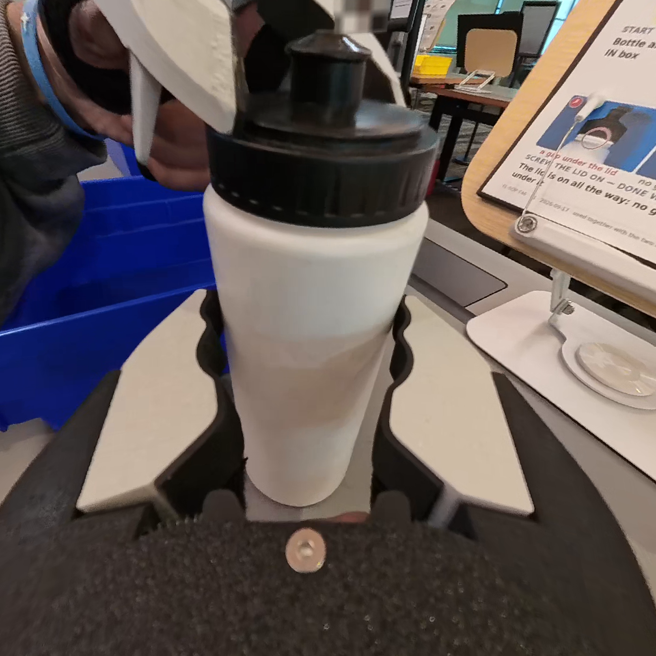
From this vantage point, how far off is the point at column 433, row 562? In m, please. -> 0.049
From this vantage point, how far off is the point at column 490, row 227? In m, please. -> 0.265
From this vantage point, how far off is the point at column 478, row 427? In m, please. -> 0.076
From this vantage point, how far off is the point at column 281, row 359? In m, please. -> 0.109
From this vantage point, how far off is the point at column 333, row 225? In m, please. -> 0.080
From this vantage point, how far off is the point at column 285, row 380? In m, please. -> 0.116
